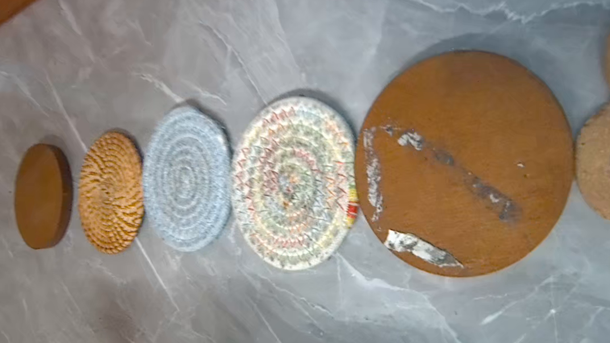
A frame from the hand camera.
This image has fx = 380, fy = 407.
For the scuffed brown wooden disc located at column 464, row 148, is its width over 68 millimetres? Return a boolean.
true
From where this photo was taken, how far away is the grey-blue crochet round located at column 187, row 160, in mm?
305
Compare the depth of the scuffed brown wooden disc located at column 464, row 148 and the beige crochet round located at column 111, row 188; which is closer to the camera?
scuffed brown wooden disc
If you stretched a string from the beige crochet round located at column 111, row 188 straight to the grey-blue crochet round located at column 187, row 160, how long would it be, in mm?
108
